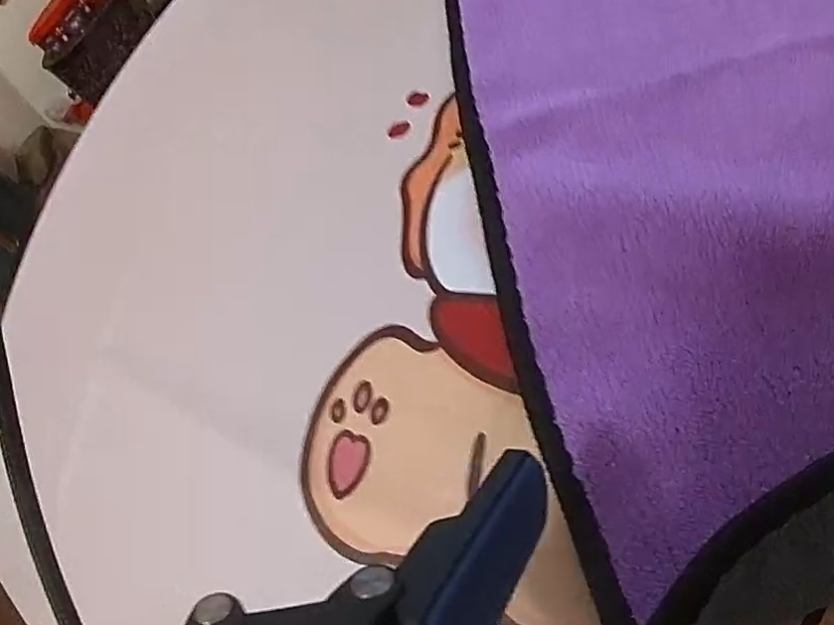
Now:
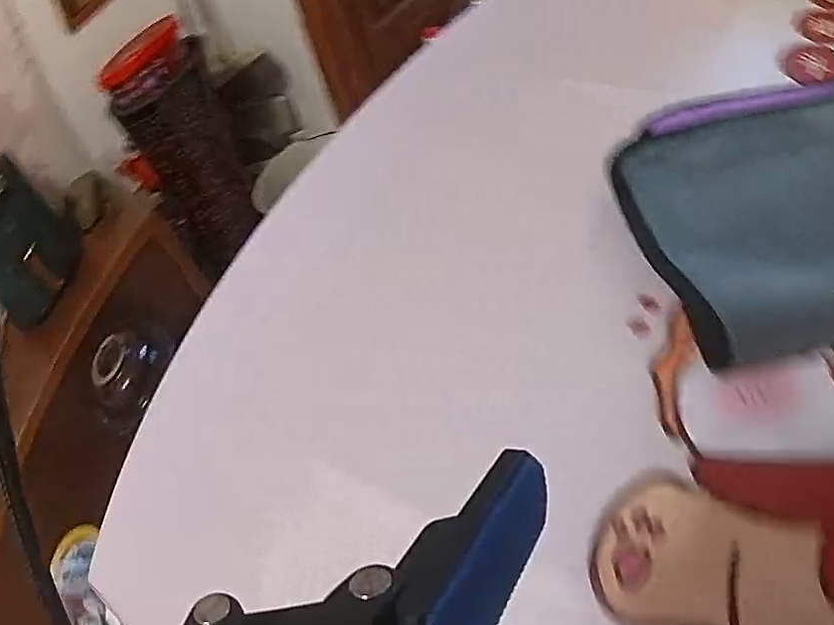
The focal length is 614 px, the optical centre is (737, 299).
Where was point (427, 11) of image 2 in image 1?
out of view
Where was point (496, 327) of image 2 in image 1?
[257, 164]
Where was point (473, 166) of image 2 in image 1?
out of view
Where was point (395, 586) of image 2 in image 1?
on the gripper
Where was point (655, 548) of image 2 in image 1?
[385, 440]
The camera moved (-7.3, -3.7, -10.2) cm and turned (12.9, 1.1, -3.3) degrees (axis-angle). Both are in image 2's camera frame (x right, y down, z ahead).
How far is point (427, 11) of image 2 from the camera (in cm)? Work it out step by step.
In image 1: out of view, so can't triangulate
Depth: about 130.1 cm
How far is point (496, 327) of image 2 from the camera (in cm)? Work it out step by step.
In image 1: (257, 164)
Lens distortion: too large to triangulate
Depth: about 29.2 cm
